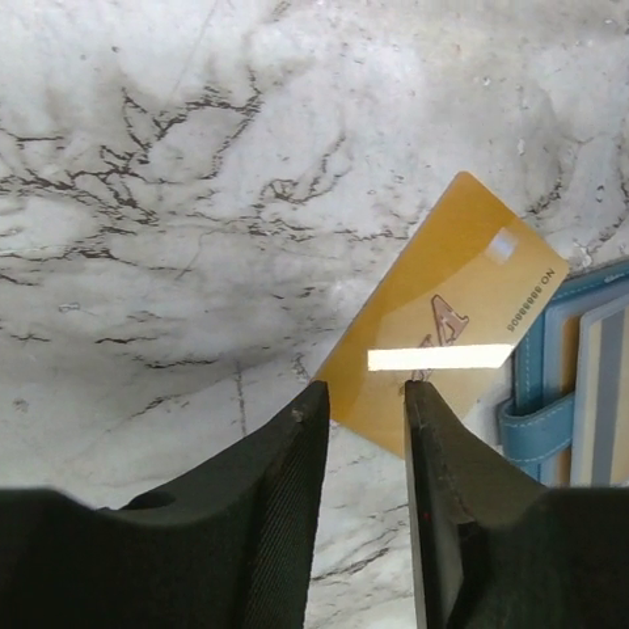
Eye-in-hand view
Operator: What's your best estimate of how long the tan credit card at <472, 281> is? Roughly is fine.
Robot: 0.09m
